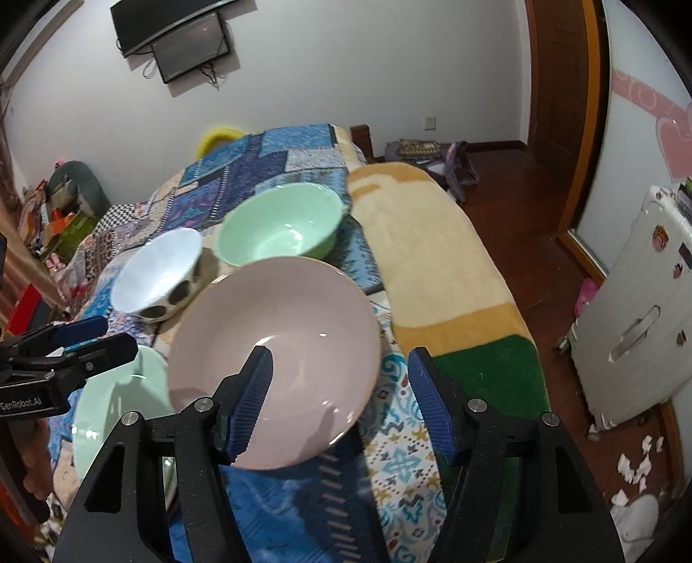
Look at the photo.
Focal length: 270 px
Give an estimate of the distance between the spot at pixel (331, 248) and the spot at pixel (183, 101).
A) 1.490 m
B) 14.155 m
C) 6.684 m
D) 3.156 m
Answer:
A)
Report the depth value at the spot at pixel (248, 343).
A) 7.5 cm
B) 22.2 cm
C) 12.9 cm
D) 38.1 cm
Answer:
B)
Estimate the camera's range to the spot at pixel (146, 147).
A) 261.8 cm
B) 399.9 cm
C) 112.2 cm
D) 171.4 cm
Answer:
C)
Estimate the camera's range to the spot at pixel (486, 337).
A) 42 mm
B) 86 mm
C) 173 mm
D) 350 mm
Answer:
C)
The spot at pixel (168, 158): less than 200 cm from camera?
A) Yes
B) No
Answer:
A)
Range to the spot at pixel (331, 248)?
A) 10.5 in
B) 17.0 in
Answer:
A)
